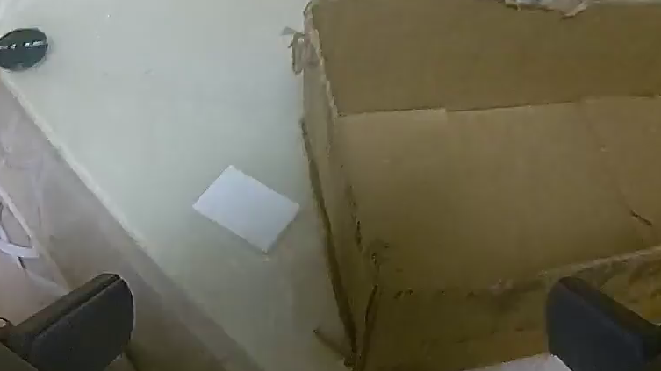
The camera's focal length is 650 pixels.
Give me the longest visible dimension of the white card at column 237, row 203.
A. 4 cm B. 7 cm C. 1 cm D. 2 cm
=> A.
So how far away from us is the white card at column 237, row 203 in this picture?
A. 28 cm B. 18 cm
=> A.
